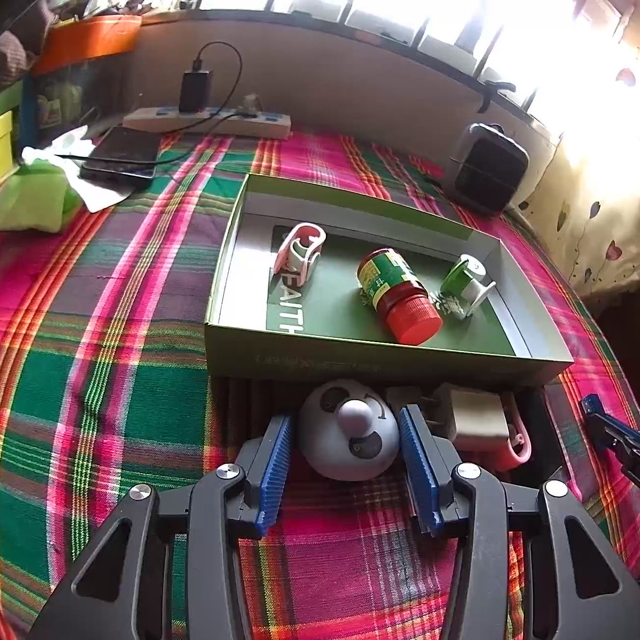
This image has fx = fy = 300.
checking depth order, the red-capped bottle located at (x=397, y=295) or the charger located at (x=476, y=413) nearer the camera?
The charger.
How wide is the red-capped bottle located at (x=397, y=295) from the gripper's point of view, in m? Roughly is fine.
0.03 meters.
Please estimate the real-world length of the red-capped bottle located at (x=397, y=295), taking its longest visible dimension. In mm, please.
64 millimeters.
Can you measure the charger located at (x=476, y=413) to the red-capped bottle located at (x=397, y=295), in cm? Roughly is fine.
8 centimeters.
